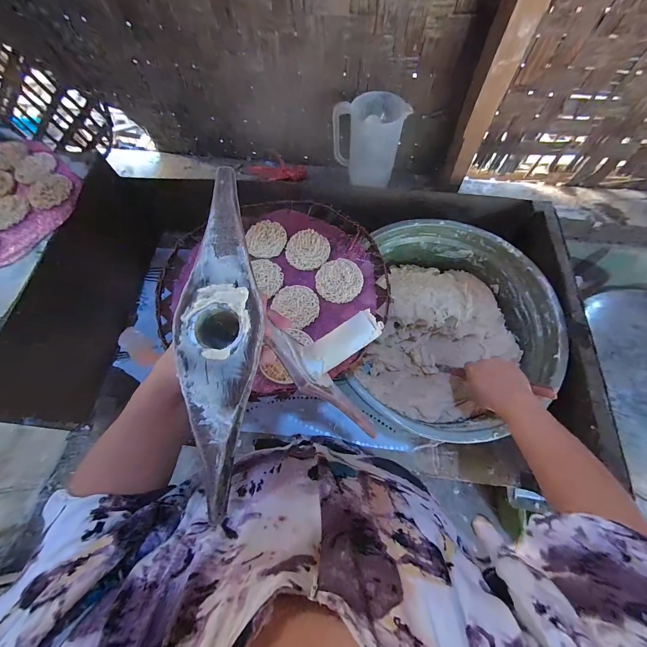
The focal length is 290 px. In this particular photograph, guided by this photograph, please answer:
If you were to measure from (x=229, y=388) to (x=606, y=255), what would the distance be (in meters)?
0.980

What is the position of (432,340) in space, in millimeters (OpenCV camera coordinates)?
(237, 37, 622)

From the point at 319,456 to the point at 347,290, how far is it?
261mm

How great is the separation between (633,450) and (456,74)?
2.438 feet

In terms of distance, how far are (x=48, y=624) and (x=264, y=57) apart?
80.2 cm

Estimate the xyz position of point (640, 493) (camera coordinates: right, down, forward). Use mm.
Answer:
(541, 291, 489)

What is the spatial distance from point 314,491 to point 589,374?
1.501ft

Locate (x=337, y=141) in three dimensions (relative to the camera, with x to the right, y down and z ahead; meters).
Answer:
(0.031, -0.405, 0.637)

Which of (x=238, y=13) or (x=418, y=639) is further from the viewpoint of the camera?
(x=238, y=13)

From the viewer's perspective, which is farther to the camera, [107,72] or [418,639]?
[107,72]

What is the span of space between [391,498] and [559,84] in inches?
30.75

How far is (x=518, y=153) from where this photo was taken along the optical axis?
0.686m

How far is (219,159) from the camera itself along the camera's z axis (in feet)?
2.606

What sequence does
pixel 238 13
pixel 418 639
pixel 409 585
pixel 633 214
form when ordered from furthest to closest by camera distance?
pixel 633 214 → pixel 238 13 → pixel 409 585 → pixel 418 639

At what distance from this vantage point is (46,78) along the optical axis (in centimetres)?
64.0

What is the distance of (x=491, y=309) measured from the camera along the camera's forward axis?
586 mm

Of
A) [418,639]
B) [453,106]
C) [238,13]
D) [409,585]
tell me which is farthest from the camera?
[453,106]

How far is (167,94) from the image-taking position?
67.1cm

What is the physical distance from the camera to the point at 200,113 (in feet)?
2.303

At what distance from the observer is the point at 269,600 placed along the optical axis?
0.613ft

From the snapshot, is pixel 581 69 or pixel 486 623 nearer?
pixel 486 623

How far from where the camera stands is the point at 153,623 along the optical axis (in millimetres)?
178

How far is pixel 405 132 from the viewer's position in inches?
25.73
